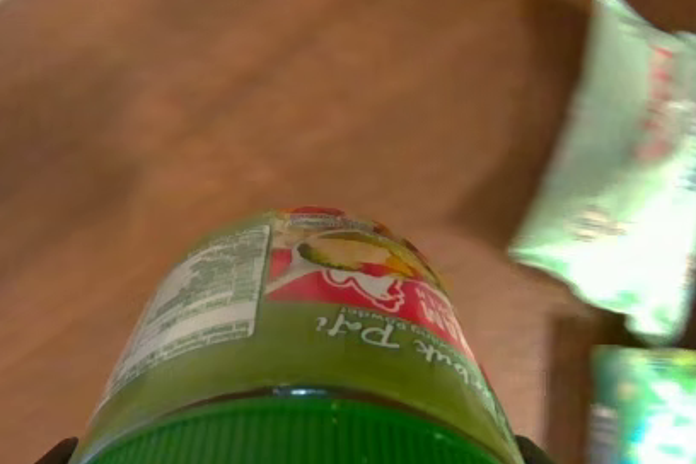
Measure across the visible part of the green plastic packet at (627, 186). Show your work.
Physical size ~ 11.3 cm
Endpoints: (584, 298), (688, 33)
Apparent size = sqrt((688 - 584)**2 + (298 - 33)**2) = 285 px
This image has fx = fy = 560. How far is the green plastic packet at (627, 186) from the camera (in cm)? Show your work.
Depth = focal length * physical size / apparent size = 560 * 11.3 / 285 = 22.2 cm
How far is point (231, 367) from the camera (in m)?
0.063
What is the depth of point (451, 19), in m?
0.259
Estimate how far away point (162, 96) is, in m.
0.266
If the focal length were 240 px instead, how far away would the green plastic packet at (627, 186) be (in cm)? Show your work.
Depth = focal length * physical size / apparent size = 240 * 11.3 / 285 = 9.5 cm
